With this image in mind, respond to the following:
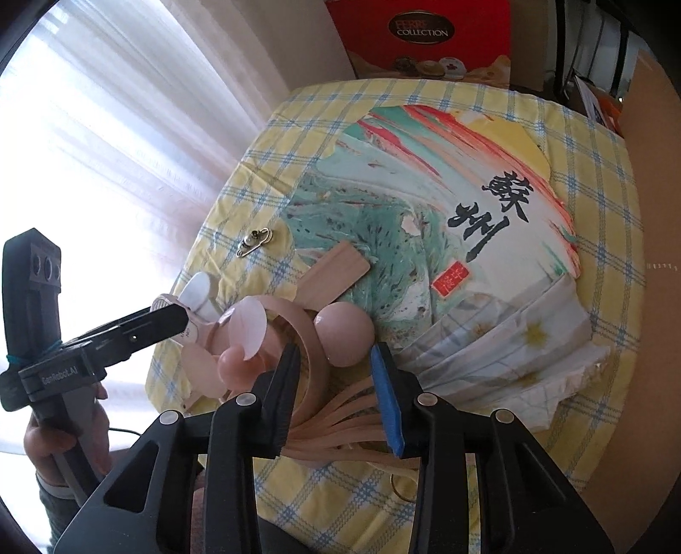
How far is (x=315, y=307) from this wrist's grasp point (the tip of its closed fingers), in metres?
0.031

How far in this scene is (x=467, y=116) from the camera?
6.10 inches

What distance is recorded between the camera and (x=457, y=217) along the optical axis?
134 mm

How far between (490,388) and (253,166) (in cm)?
24.4

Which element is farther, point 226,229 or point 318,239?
point 226,229

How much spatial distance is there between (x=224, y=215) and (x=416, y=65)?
468 mm

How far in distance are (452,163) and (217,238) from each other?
0.608 feet

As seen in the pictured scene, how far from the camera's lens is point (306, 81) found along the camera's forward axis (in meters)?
0.260

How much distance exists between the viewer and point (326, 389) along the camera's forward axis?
126 millimetres

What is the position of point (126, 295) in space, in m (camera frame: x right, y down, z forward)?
(-0.385, 0.023, 0.371)

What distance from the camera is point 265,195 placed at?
0.194m

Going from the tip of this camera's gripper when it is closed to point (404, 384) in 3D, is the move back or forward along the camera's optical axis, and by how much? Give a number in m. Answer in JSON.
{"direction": "back", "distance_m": 0.043}

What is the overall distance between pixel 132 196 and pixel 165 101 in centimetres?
15.7

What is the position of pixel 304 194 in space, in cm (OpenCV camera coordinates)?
(-2.1, -6.0, 17.2)

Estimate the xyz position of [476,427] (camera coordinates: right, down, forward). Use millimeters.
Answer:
(43, 44, 63)

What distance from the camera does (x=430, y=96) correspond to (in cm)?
17.4

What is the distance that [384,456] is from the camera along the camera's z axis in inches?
4.17

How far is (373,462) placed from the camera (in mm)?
107

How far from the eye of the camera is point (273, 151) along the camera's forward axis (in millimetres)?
211

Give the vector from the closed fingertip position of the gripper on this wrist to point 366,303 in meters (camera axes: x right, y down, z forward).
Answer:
(0.015, -0.025, 0.008)

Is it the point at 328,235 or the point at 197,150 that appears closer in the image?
the point at 328,235

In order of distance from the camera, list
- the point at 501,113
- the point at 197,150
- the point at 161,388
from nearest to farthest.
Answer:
the point at 501,113, the point at 161,388, the point at 197,150

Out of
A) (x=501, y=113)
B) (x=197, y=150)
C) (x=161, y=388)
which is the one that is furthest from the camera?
(x=197, y=150)

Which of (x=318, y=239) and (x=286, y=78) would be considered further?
(x=286, y=78)

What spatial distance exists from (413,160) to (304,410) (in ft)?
0.536

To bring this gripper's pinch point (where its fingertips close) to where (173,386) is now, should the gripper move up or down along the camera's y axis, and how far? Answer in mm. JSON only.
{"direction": "down", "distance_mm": 47}
